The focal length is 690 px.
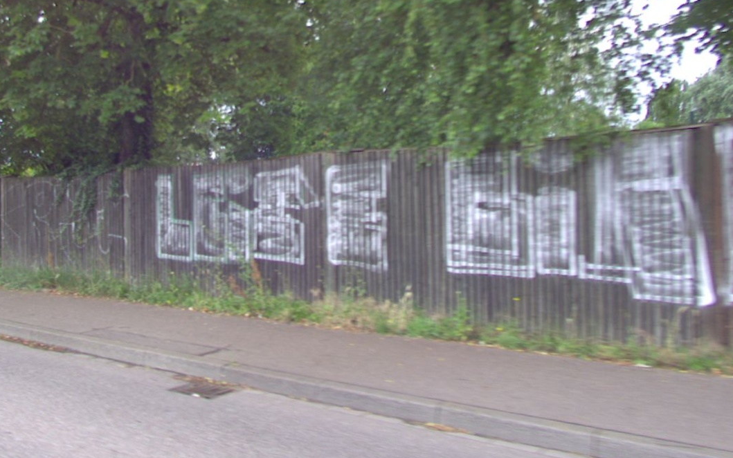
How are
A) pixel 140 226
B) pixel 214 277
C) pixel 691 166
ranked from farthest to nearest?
pixel 140 226
pixel 214 277
pixel 691 166

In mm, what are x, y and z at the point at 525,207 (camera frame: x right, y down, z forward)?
(1558, -220, 7324)

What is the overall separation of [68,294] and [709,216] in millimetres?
8439

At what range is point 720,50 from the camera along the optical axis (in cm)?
1074

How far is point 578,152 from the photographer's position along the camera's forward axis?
7058 mm

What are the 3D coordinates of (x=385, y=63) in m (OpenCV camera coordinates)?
(0.20, -1.88, 8.10)

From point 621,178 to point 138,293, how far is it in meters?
6.49

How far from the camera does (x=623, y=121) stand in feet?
22.2

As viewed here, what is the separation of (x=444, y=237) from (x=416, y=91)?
1.61 meters

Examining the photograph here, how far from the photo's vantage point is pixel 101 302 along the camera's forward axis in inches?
373

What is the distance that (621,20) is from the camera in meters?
6.30

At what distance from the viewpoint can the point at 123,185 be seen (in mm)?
10720

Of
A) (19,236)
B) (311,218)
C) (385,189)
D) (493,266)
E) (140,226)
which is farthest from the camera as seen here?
(19,236)

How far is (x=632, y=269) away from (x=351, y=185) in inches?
123

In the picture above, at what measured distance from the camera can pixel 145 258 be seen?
10489 mm

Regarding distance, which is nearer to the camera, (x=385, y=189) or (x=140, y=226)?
(x=385, y=189)

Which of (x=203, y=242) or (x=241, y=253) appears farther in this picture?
(x=203, y=242)

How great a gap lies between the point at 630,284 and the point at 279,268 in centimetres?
414

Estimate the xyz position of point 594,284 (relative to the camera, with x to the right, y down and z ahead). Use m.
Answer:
(2.11, 0.50, 7.01)

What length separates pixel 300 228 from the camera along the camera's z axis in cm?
885

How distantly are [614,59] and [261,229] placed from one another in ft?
15.3

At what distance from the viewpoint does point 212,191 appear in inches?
379

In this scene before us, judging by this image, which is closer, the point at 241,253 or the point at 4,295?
the point at 241,253
